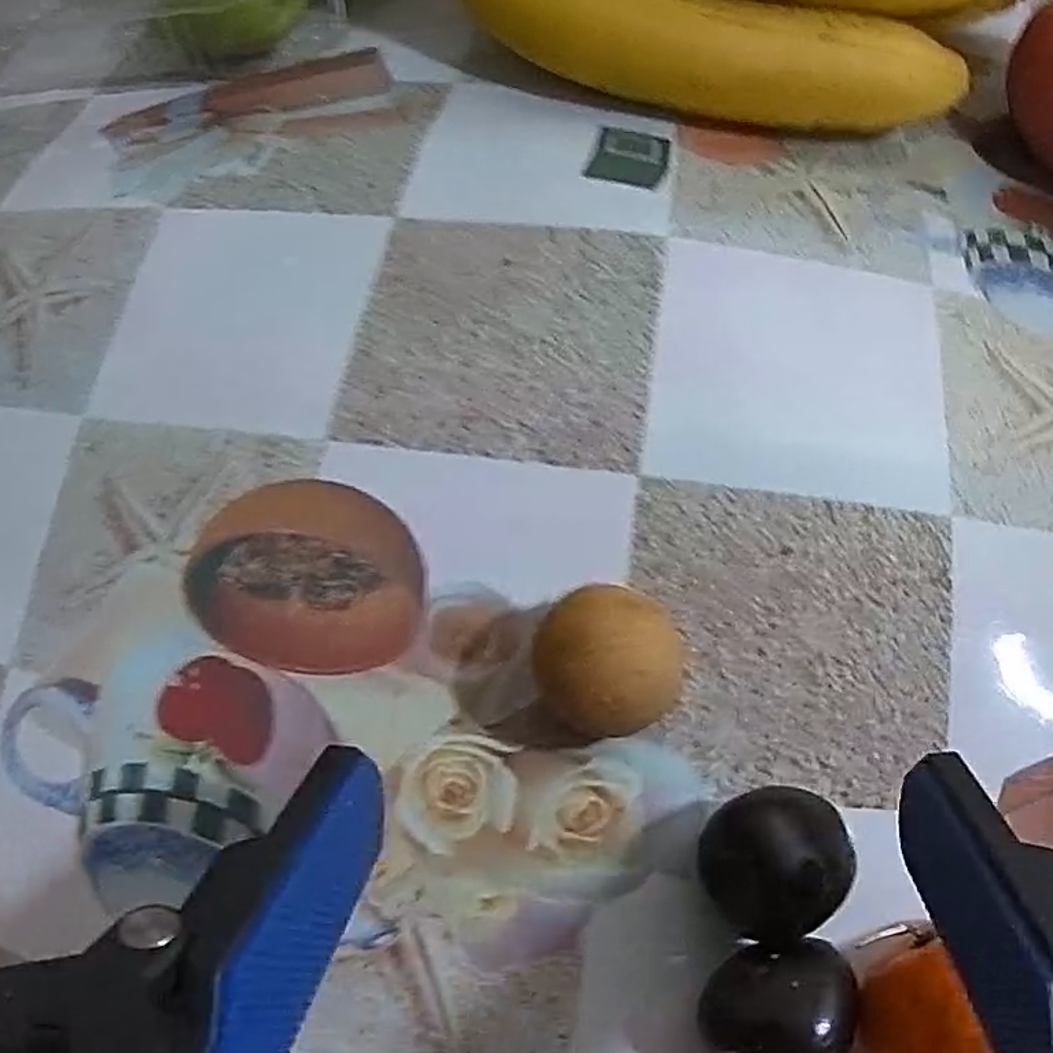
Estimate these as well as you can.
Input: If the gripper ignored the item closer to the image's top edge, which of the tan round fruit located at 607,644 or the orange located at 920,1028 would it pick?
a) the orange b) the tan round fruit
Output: a
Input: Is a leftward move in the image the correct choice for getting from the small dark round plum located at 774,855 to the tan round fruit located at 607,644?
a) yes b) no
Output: a
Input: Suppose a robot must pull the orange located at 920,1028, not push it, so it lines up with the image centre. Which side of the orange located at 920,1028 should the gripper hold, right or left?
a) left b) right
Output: a
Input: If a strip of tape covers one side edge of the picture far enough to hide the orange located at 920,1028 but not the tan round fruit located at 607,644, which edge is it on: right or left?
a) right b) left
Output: a
